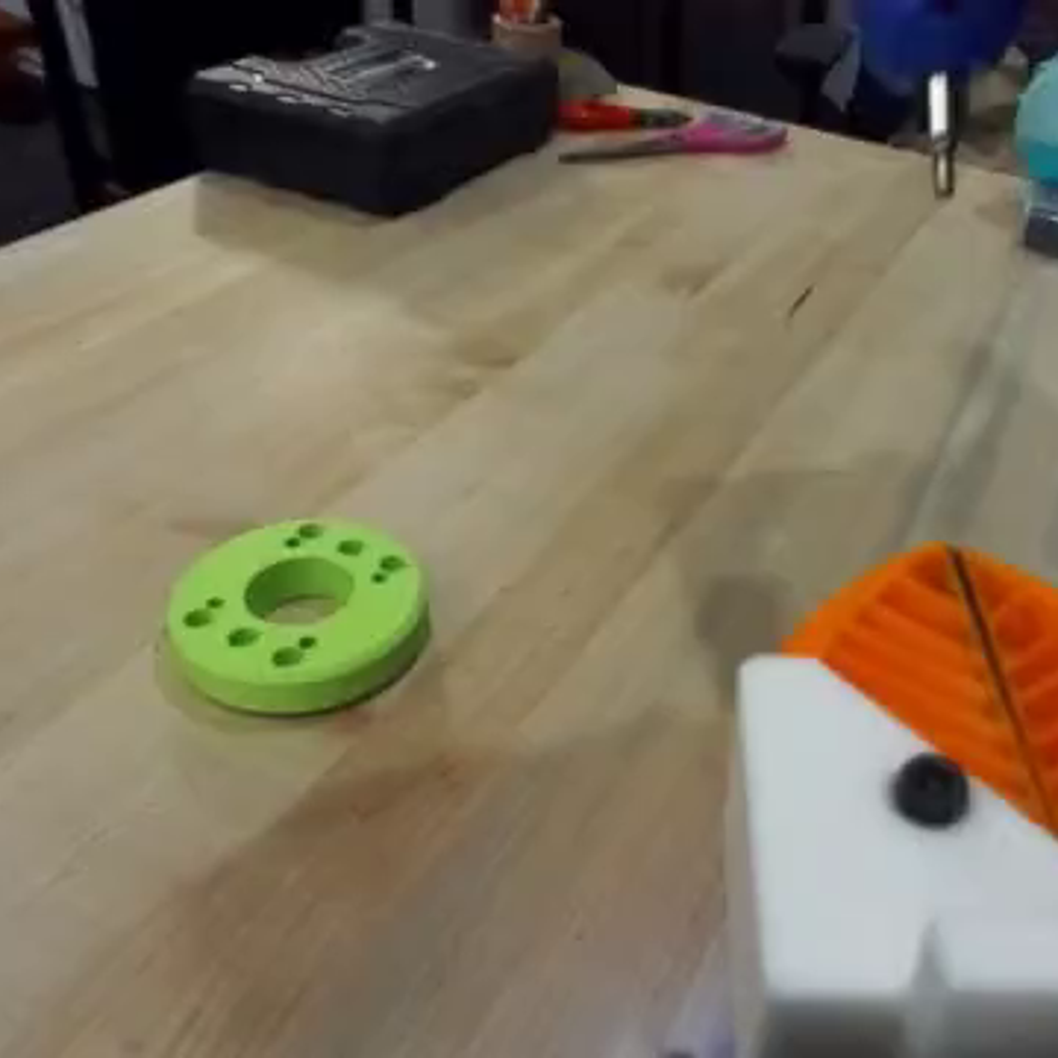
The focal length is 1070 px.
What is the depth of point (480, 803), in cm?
34.6
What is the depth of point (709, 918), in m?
0.321
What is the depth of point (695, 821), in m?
0.348
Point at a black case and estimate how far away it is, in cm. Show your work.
Position in the image: (371, 113)
Endpoints: (188, 83), (535, 146)
Apparent size = √((535 - 188)² + (146 - 83)²) = 353 px
Physical size ≈ 24.1 cm
Distance from the camera = focal length · physical size / apparent size = 1070 · 24.1 / 353 = 73.1 cm
